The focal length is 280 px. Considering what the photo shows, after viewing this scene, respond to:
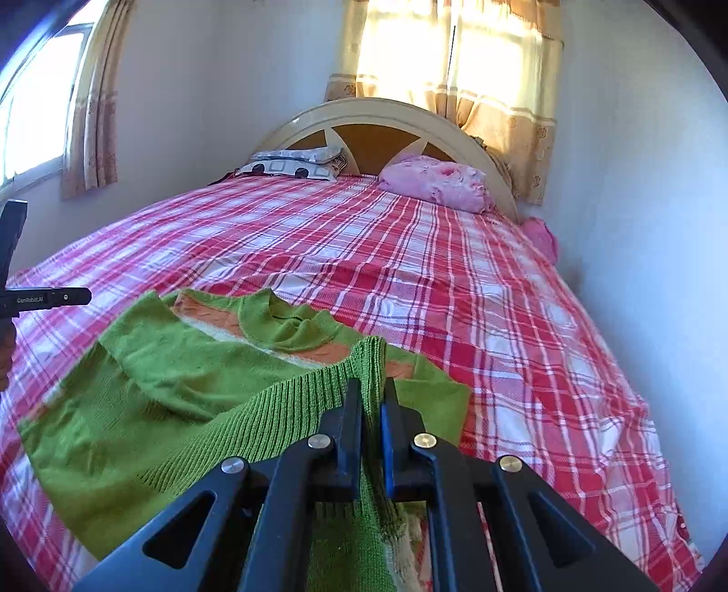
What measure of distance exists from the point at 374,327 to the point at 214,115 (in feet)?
7.650

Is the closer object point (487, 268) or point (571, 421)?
point (571, 421)

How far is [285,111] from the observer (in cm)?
151.6

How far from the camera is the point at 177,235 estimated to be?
1.851ft

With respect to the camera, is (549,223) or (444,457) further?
(549,223)

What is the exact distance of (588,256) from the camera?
151.5 centimetres

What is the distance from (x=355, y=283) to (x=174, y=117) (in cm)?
202.4

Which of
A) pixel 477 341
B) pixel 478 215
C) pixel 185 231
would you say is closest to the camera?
pixel 477 341

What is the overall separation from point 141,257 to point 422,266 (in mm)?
627

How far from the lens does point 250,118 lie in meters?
1.558

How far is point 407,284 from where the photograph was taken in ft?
1.543

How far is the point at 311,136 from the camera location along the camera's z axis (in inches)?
60.92

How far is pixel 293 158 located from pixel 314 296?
132.6 cm

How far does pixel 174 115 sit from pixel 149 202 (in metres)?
0.658

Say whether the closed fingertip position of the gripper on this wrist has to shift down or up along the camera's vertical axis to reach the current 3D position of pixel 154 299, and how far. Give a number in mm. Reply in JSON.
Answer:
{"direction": "up", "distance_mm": 56}

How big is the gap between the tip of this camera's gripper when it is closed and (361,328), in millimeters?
243

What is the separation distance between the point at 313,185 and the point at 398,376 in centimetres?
116.5

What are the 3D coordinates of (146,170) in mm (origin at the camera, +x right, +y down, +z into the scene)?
(-1436, -930, 1212)

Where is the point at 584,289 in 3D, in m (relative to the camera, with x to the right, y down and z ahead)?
(1.537, -0.170, 1.534)

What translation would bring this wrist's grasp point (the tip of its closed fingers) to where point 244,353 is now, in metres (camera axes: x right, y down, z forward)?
(-0.128, 0.004, 0.141)

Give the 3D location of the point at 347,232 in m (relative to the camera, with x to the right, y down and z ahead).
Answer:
(-0.049, -0.205, 0.681)

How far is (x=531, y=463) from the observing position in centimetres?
21.1

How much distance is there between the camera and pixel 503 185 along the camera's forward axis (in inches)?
55.53

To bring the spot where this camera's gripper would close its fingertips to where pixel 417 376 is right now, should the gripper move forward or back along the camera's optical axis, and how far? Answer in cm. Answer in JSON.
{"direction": "forward", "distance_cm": 17.0}

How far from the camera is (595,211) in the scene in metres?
1.380

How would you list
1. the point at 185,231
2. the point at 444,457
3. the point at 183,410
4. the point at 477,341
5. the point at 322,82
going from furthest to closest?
1. the point at 322,82
2. the point at 185,231
3. the point at 477,341
4. the point at 183,410
5. the point at 444,457

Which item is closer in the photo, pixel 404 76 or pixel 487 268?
pixel 487 268
